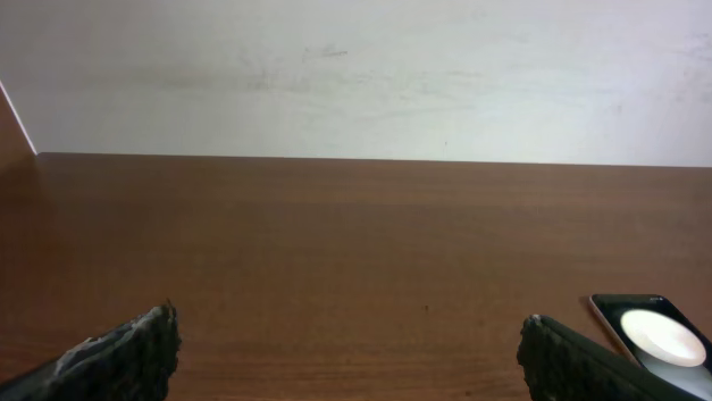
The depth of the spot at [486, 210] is 0.49 meters.
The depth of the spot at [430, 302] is 0.34 meters.
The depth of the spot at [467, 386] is 0.27 meters.
